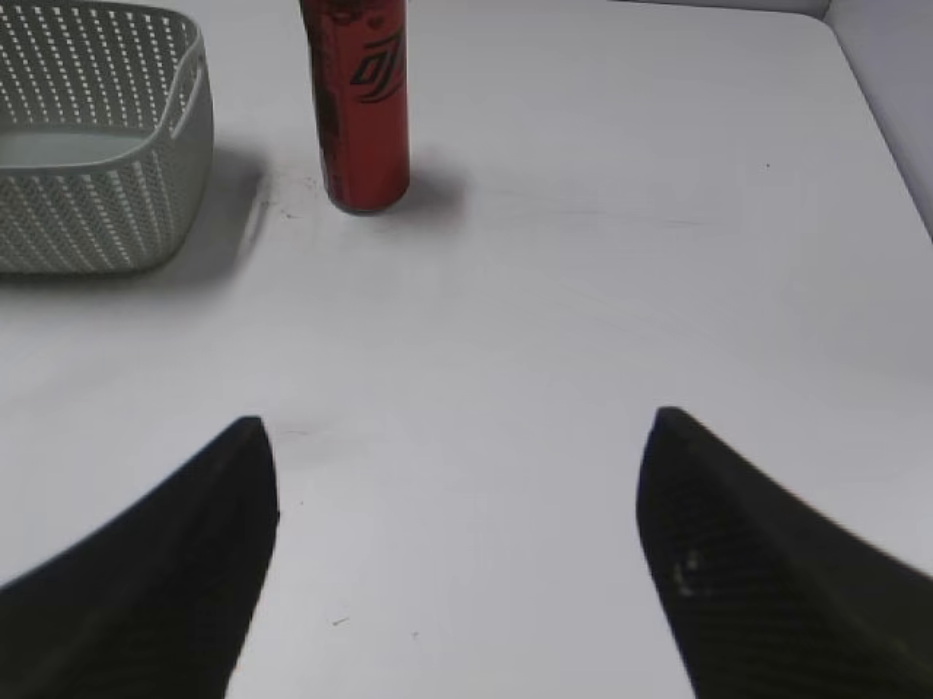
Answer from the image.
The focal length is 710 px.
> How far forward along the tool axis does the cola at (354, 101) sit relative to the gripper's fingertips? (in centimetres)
30.7 cm
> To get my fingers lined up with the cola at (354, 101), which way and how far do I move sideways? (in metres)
left 0.053 m
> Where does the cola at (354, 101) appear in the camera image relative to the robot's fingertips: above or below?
above
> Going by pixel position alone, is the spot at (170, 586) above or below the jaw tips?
below
